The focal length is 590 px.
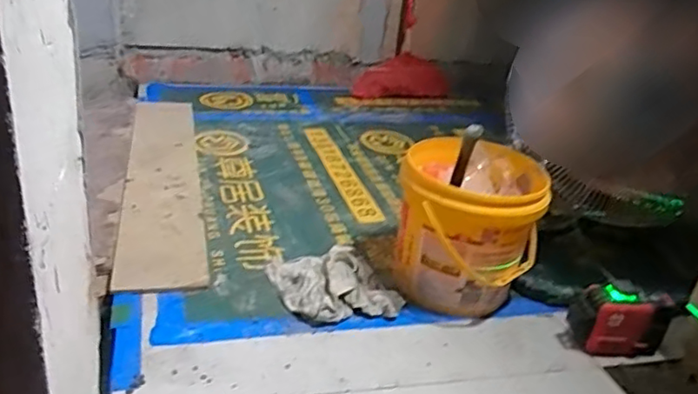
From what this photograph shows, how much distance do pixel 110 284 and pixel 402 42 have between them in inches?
58.03

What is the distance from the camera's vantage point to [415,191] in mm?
965

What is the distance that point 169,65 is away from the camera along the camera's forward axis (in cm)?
194.0

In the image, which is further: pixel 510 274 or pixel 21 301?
pixel 510 274

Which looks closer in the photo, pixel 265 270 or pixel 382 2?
pixel 265 270

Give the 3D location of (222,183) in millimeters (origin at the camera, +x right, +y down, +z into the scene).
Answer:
(-296, -33, 1360)

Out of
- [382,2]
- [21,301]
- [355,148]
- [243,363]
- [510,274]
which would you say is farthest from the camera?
[382,2]

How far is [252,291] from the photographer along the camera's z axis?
101.5 centimetres

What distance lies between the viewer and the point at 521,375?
0.920m

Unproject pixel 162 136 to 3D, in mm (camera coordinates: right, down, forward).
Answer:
(-500, -161, 1541)

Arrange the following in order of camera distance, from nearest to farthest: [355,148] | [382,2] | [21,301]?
[21,301], [355,148], [382,2]

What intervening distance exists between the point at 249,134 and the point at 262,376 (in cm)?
91.4

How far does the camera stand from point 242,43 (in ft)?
6.518

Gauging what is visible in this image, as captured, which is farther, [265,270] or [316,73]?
[316,73]

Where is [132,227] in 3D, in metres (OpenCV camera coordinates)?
(-0.425, 0.060, 1.125)

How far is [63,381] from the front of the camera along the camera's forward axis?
1.539 feet

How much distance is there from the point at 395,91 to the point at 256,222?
101.1 centimetres

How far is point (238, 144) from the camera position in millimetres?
1568

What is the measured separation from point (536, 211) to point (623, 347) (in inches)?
10.57

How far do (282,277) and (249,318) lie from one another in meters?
0.116

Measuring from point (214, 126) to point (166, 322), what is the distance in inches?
34.13

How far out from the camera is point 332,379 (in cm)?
86.7

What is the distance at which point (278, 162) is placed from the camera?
150.3 centimetres
